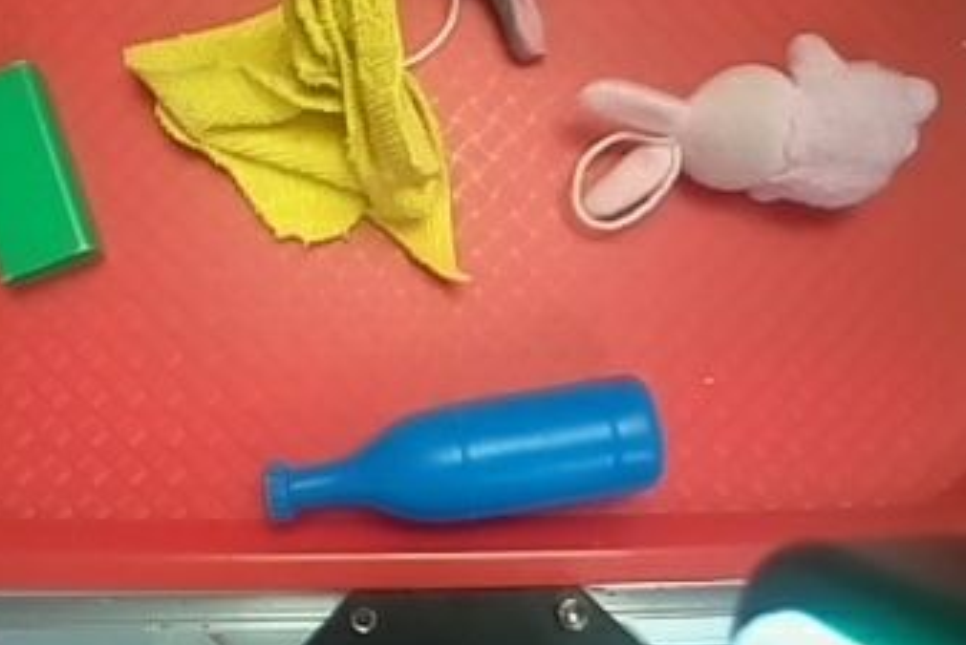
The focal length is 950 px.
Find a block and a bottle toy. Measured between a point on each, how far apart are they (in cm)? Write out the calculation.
Block: at (21, 176), depth ≈ 27.0 cm
Bottle toy: at (480, 454), depth ≈ 24.9 cm
Gap in the image plane ≈ 15.1 cm
Depth gap = 27.0 − 24.9 = 2.1 cm
Distance = √(gap in the image plane² + depth gap²) = √(15.1² + 2.1²) = 15.2 cm
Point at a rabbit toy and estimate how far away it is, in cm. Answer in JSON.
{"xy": [783, 133], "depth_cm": 24.8}
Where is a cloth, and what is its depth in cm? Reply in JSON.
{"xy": [316, 90], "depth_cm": 26.0}
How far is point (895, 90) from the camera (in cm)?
24.9
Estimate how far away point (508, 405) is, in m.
0.26
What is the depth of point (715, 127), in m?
0.25
